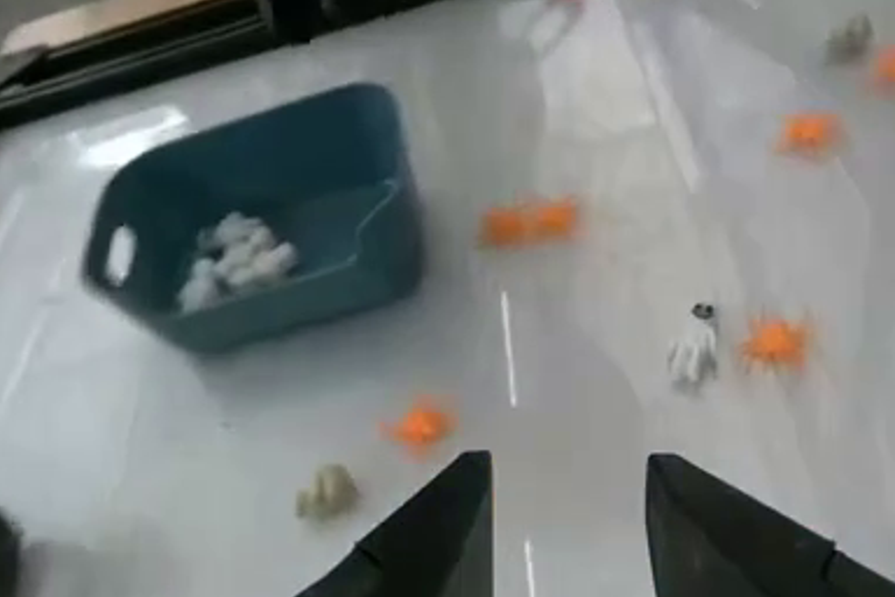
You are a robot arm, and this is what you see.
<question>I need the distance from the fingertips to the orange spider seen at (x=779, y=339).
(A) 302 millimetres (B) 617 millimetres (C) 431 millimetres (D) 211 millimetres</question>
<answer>D</answer>
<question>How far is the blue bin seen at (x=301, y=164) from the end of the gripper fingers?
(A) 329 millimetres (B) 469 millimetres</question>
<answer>A</answer>
